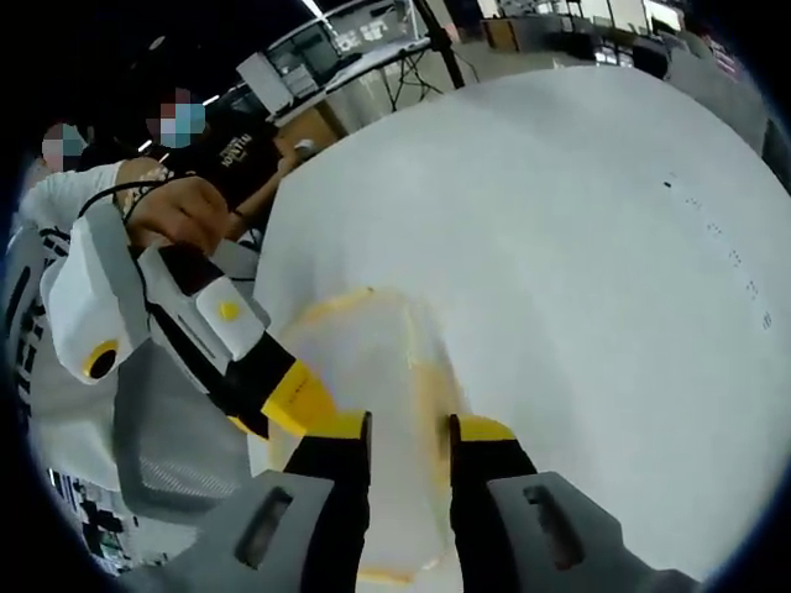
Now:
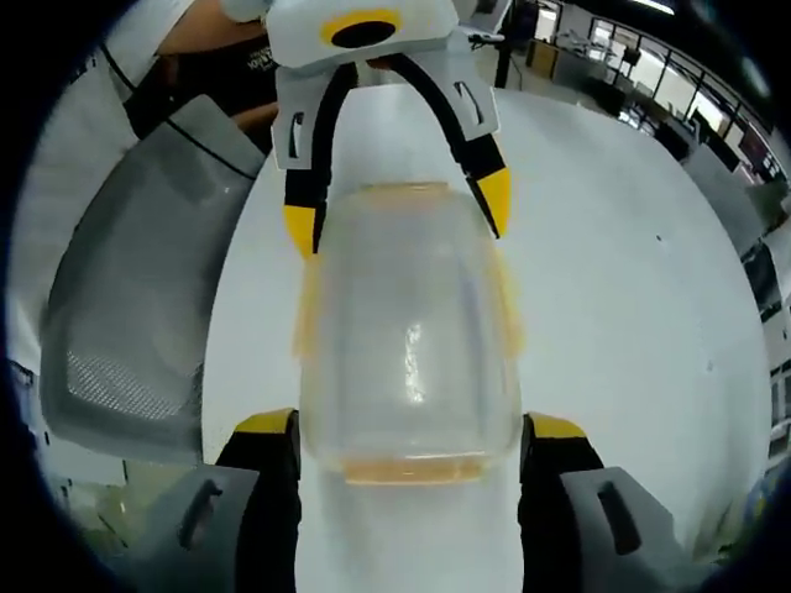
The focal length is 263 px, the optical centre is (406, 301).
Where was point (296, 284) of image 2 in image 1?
hidden
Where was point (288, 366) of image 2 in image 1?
hidden
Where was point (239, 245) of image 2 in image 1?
hidden
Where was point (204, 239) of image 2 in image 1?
hidden
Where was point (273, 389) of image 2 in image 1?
hidden
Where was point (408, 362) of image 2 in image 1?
hidden
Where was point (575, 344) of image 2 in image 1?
[580, 375]
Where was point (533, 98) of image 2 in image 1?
[496, 82]
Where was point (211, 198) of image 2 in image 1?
hidden
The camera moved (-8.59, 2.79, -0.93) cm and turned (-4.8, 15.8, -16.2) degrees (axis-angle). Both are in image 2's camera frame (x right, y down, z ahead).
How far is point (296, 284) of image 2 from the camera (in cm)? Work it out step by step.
Match in image 1: hidden, so can't triangulate
Depth by eye ≈ 22.5 cm
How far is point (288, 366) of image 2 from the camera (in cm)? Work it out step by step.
Match in image 1: hidden, so can't triangulate
Depth by eye ≈ 19.2 cm
